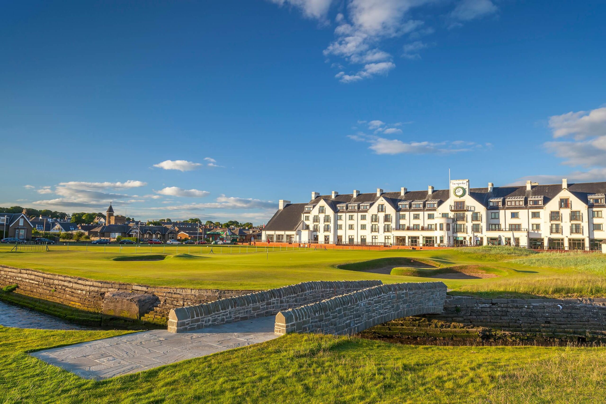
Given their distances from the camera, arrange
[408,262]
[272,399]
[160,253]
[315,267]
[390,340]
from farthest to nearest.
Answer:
[160,253] > [408,262] > [315,267] > [390,340] > [272,399]

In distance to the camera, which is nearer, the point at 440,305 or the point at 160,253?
the point at 440,305

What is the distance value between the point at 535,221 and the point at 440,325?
5892cm

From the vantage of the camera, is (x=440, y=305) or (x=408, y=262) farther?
(x=408, y=262)

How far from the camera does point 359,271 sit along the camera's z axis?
33031 millimetres

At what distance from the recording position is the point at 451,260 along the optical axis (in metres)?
44.0

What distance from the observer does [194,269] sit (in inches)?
1070

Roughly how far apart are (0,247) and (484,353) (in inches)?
2547

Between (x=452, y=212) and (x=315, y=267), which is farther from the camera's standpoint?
(x=452, y=212)

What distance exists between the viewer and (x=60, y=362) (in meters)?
7.54

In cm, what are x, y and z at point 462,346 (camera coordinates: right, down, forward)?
(556, 503, 1313)

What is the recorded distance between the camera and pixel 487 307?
18.2 meters

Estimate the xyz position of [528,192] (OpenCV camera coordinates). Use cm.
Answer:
(4119, -168, 6869)

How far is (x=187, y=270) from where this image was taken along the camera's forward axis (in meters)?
26.4

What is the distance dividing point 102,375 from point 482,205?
7272cm

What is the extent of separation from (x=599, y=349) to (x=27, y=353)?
1609 cm

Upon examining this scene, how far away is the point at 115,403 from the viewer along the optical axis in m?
5.89

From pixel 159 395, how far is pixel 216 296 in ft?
33.4

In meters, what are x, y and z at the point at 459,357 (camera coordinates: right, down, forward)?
(4.13, 4.11, 9.92)

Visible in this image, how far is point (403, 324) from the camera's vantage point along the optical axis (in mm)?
18469

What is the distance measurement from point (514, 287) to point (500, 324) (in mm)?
3327

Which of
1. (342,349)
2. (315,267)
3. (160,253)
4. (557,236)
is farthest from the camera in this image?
(557,236)

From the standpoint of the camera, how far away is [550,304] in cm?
1822
